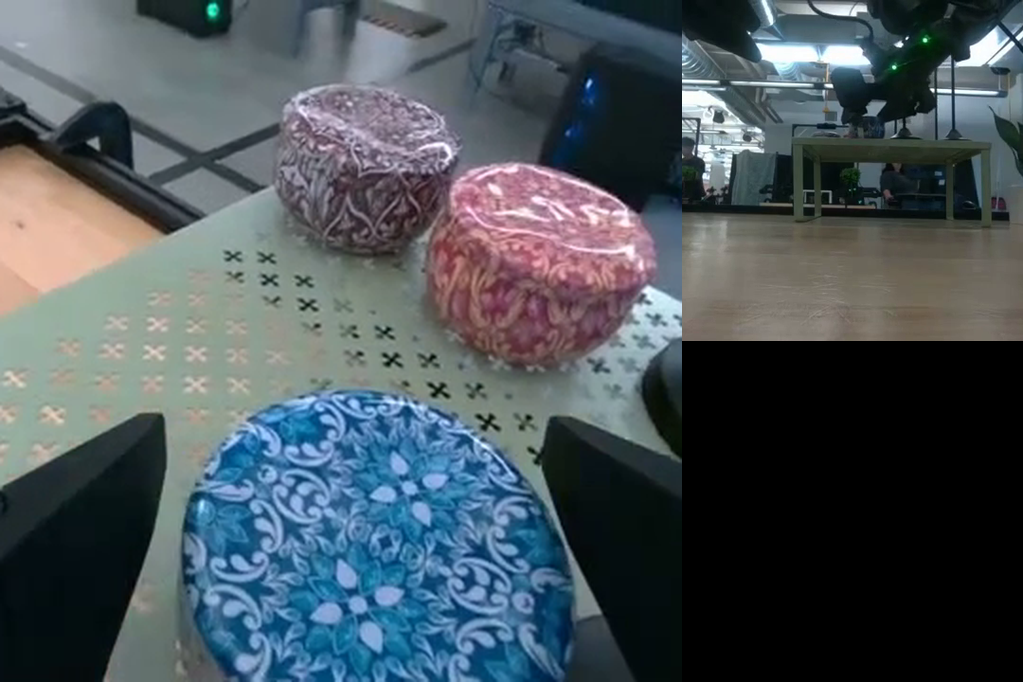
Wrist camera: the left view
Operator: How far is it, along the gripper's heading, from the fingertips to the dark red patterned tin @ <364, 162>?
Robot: ~99 mm.
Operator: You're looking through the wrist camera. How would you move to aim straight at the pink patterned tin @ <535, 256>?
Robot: Right by 53 mm, up by 17 mm.
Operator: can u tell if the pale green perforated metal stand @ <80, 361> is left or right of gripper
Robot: Left.
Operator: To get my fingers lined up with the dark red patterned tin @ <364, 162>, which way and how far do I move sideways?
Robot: Right by 8 mm.
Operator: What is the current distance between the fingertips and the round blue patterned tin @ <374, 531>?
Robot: ~22 mm.
